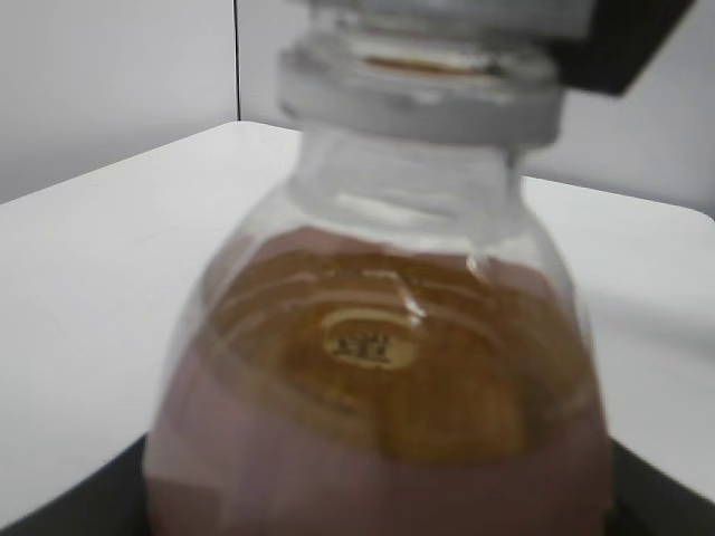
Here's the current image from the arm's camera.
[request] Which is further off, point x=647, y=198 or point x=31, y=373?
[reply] point x=647, y=198
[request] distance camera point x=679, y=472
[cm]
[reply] 26.7 cm
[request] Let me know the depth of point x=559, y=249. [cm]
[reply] 46.9 cm
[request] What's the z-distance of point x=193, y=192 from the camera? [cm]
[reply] 52.1 cm
